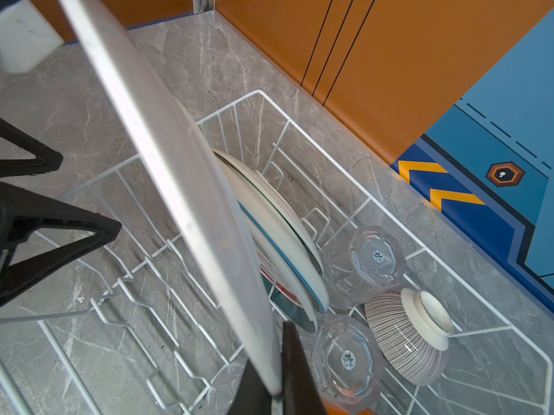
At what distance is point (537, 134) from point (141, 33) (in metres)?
0.721

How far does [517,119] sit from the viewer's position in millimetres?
341

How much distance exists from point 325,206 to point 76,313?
1.171ft

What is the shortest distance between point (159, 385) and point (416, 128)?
1.766ft

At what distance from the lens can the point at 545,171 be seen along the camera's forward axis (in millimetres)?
351

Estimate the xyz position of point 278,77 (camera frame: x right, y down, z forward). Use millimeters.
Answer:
(3, -278, 525)

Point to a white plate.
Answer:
(183, 187)

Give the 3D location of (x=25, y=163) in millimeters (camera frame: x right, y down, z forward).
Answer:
(-204, -34, 188)

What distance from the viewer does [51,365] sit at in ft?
0.794

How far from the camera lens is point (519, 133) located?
0.348m

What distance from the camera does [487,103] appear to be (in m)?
0.353

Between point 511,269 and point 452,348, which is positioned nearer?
point 452,348

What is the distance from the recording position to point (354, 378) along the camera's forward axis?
201mm

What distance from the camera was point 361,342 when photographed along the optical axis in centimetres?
21.3

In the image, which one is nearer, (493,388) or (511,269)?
(493,388)

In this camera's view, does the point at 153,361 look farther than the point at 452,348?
No

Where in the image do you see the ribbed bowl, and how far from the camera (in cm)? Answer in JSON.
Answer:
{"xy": [405, 334], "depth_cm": 26.1}

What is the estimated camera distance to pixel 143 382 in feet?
0.833

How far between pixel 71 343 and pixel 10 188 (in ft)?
0.728
